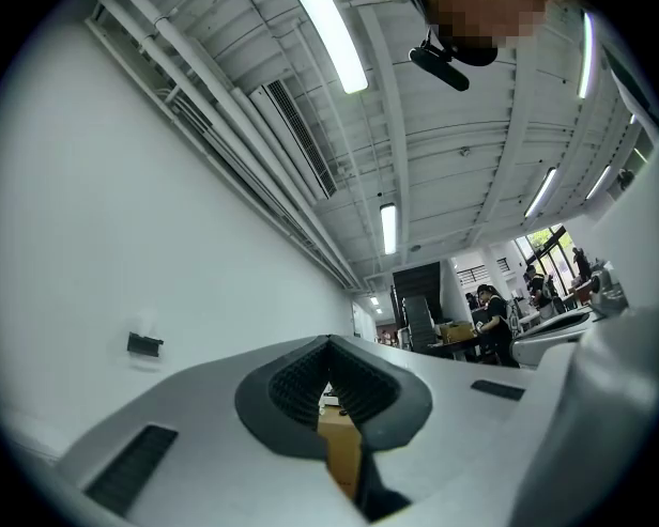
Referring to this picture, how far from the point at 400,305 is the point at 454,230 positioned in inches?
89.71

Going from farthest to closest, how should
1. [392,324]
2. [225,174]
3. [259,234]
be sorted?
[392,324], [259,234], [225,174]

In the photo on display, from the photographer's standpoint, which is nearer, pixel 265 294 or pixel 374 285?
pixel 265 294

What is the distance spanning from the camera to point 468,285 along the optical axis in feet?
11.454

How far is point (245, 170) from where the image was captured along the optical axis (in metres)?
1.335

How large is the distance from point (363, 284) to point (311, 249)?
2278 mm

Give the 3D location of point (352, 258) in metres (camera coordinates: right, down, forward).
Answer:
(0.509, -0.118, 3.553)

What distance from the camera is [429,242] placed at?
10.045 ft

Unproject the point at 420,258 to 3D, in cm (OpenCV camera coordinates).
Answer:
(221.0, -12.1, 361.5)

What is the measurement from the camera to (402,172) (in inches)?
62.71

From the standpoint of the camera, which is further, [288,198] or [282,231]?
[282,231]

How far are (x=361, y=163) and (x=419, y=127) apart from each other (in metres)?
0.768

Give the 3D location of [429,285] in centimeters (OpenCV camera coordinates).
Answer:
(265.8, 60.9, 390.5)

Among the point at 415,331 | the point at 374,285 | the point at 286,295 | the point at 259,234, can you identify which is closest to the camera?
the point at 259,234

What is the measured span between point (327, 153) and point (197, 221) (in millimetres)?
1444

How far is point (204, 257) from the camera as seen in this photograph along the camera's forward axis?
3.296ft

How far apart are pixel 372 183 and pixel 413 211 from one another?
3.001ft

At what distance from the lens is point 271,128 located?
1114mm

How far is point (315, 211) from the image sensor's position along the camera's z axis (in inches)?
90.63

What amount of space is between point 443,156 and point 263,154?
6.719 feet

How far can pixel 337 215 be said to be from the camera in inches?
95.12

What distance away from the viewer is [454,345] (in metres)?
2.451

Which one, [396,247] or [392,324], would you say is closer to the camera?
[396,247]
